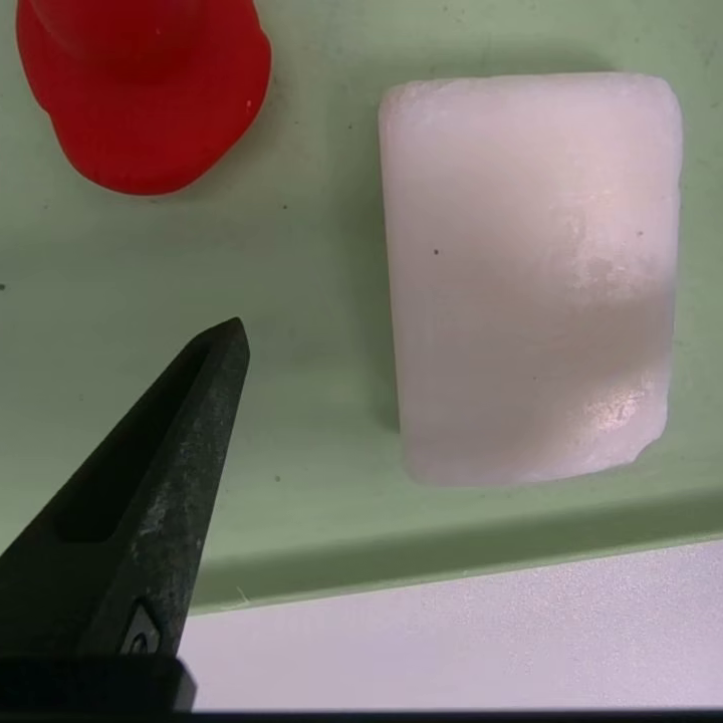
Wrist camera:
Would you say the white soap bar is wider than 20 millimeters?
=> Yep.
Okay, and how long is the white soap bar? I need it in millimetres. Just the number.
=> 84
